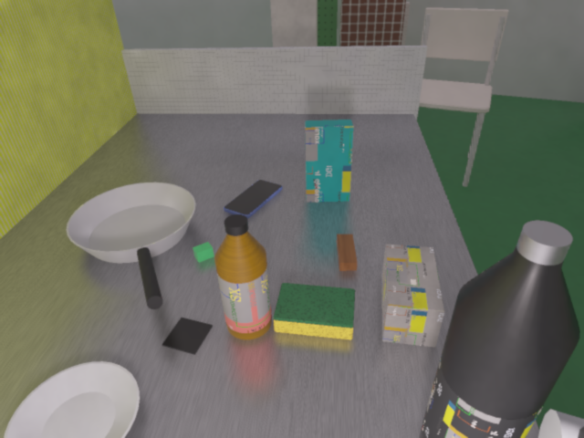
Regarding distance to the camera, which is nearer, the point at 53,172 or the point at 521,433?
the point at 521,433

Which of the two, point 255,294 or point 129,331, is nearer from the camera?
point 255,294

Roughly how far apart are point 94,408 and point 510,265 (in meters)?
0.503

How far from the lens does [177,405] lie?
0.522 metres

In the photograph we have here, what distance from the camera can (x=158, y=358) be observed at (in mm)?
582

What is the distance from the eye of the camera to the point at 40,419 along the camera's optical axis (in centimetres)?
50.5

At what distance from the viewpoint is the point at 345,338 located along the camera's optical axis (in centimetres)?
59.5

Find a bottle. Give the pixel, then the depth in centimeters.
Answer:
(244, 280), 53.7 centimeters

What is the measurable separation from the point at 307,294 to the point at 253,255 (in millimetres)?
139

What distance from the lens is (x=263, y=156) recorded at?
1.091m

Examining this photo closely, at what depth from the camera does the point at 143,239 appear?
80.3 centimetres

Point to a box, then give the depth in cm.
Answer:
(411, 296), 56.3 cm

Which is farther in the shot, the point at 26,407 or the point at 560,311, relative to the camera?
the point at 26,407

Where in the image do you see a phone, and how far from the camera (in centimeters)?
(253, 198), 90.6 centimeters

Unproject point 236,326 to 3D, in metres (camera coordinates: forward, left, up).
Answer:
(0.589, 0.078, -0.152)

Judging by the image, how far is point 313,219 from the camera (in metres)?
0.847

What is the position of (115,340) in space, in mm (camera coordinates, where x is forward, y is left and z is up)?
(609, 259, -179)

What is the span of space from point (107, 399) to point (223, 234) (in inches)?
14.36

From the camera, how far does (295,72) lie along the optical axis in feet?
4.141

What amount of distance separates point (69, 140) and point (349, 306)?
836 millimetres

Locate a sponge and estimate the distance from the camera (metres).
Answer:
[315,310], 0.603 metres
